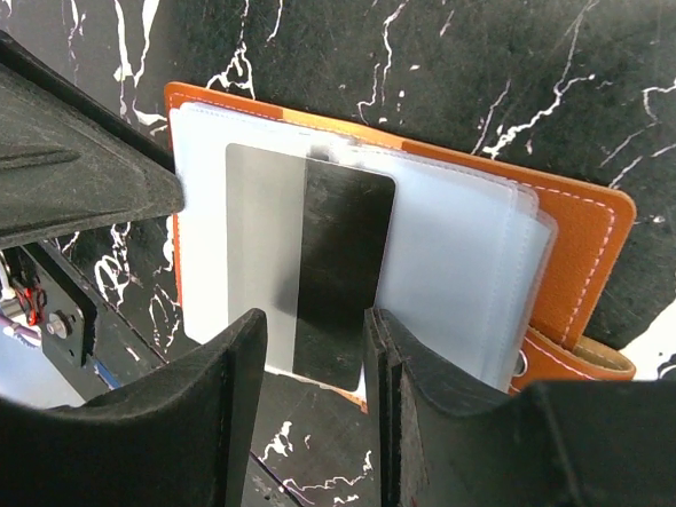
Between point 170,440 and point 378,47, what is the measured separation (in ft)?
0.358

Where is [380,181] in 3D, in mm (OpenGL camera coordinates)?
(12, 20, -128)

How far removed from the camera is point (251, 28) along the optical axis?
14.5 cm

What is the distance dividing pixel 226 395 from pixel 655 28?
0.378 feet

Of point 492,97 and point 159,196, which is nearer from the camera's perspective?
point 492,97

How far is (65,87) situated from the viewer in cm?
15.6

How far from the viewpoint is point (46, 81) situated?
5.98 inches

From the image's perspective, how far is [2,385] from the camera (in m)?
0.480

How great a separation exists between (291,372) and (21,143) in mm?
117

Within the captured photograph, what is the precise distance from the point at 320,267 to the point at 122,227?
13.3 centimetres

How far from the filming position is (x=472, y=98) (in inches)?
4.54

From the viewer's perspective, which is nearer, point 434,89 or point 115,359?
point 434,89

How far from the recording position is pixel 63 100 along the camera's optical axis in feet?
0.507

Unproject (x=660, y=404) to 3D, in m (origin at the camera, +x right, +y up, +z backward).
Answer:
(0.024, -0.011, -0.033)

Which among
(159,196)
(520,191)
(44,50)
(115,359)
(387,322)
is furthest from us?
(115,359)

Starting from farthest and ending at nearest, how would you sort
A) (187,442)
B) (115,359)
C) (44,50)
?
(115,359), (44,50), (187,442)

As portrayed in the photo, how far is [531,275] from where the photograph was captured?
0.110 metres

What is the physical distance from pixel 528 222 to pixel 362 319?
65 mm

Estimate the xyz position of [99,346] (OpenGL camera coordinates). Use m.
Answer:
(-0.164, -0.064, -0.306)

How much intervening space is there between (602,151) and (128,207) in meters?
0.140

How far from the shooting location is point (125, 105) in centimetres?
19.3

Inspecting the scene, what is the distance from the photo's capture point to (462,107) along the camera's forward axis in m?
0.118

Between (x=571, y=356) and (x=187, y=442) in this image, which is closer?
(x=187, y=442)
